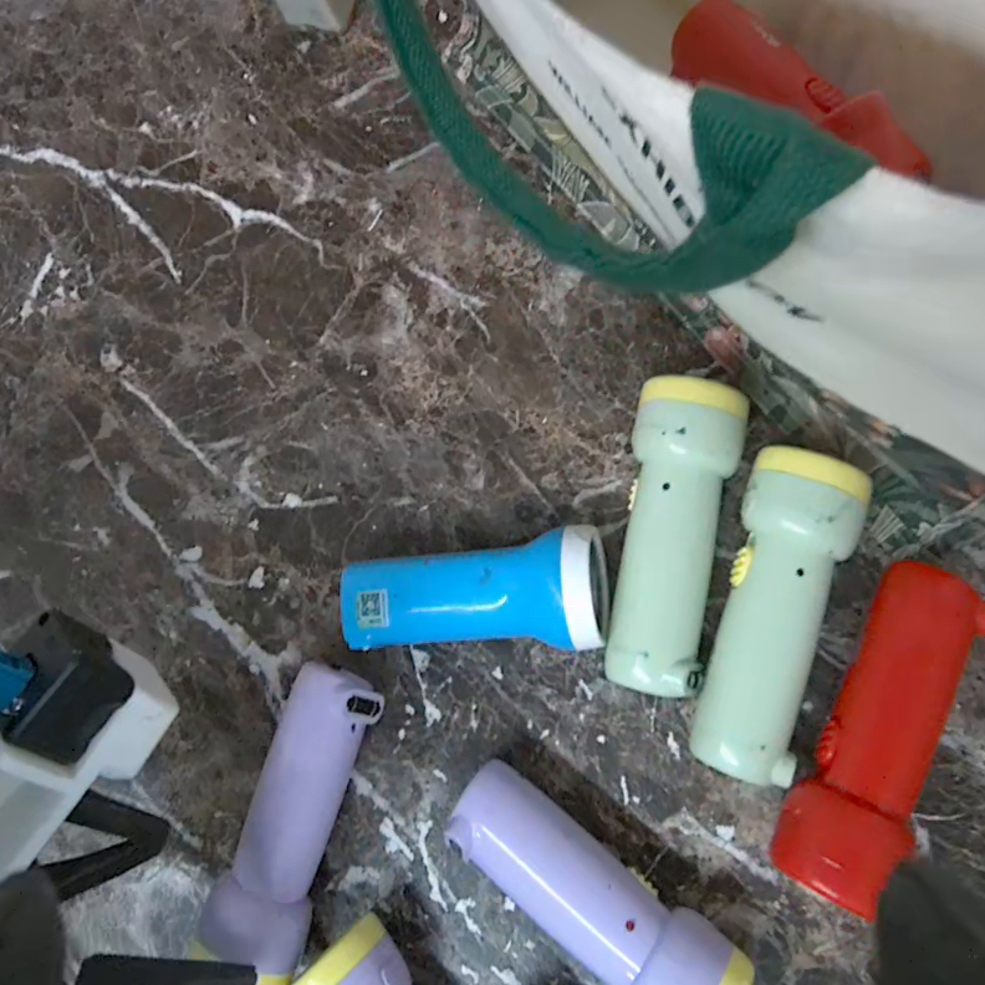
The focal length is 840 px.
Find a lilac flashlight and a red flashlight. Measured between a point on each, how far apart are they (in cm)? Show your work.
Lilac flashlight: at (658, 953), depth ≈ 30.2 cm
Red flashlight: at (840, 843), depth ≈ 29.6 cm
Offset in the image plane ≈ 7.4 cm
Depth offset = 30.2 − 29.6 = 0.6 cm
Straight-line distance = √(offset in the image plane² + depth offset²) = √(7.4² + 0.6²) = 7.4 cm
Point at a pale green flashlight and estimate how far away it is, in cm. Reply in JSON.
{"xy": [807, 491], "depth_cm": 32.4}
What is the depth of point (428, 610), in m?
0.358
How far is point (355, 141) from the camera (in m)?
0.461
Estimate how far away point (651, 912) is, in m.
0.311
